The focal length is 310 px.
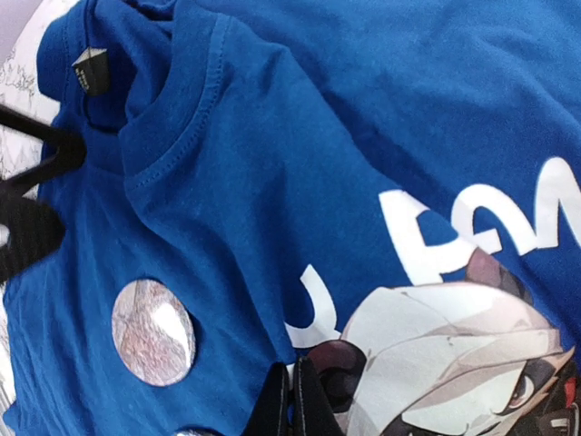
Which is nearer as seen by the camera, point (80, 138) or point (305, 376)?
point (305, 376)

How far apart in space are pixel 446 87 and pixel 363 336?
0.078m

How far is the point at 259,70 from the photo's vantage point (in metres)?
0.099

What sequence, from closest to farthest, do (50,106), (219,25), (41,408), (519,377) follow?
(519,377), (219,25), (41,408), (50,106)

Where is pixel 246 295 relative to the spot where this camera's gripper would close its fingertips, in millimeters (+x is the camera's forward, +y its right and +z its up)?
(4, -13, 26)

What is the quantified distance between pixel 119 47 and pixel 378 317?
15.0 cm

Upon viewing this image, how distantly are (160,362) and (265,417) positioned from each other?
0.061 meters

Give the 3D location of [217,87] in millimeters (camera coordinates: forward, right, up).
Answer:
(101, -23, 45)

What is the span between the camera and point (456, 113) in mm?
79

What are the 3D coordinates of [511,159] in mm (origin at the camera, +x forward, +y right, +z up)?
(73, 66, 16)

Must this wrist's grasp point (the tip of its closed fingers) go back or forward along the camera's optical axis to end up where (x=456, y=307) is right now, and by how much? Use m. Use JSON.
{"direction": "back", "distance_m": 0.018}

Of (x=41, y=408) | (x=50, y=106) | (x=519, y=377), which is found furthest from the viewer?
(x=50, y=106)

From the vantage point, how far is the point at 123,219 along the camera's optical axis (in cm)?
11.8

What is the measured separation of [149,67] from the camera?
0.364 feet

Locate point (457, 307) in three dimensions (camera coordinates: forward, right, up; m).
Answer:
(0.075, 0.048, -0.025)

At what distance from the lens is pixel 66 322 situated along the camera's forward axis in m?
0.126

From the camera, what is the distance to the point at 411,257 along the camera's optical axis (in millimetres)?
81

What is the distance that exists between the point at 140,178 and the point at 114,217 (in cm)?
2.6

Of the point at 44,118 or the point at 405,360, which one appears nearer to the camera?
the point at 405,360

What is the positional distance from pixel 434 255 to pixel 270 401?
57mm

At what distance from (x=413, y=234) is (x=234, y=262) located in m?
0.055

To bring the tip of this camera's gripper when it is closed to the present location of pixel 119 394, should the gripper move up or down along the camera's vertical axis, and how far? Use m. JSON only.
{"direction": "down", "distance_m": 0.029}

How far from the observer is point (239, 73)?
100mm

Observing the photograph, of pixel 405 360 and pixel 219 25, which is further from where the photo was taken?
pixel 219 25

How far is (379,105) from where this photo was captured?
8.9 cm

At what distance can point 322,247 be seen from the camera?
0.090 metres

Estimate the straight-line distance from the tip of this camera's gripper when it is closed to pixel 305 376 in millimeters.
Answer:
17
